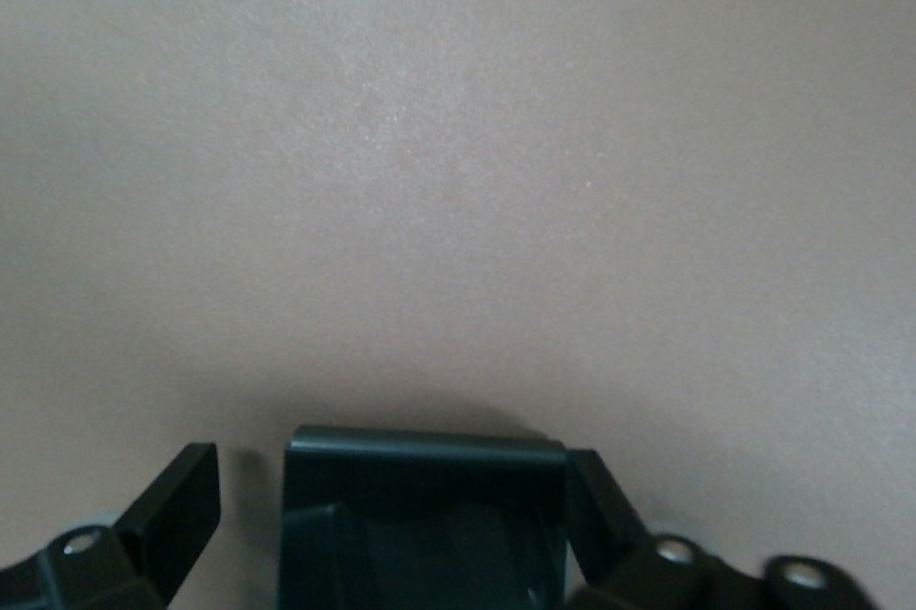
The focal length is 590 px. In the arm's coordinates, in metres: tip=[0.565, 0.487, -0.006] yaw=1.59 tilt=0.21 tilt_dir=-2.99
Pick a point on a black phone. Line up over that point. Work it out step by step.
Black phone: at (425, 511)
Going straight down, the gripper lands at: (397, 461)
Error right in the picture ~ 0.009 m
Error up in the picture ~ -0.006 m
Picture right, in the arm's axes = (cos(yaw), sin(yaw)) = (cos(1.59), sin(1.59)) = (-0.019, 1.000)
Picture up, in the arm's axes = (-sin(yaw), cos(yaw)) = (-1.000, -0.019)
Move = error right * picture right + error up * picture up = 0.009 * (-0.019, 1.000) + (-0.006) * (-1.000, -0.019) = (0.006, 0.009) m
Goal = tip + move = (0.565, 0.487) + (0.006, 0.009) = (0.571, 0.496) m
Distance to move = sqrt(0.006**2 + 0.009**2) = 0.011 m
Lined up before moving (within 0.02 m)? 0.011 < 0.02, so yes
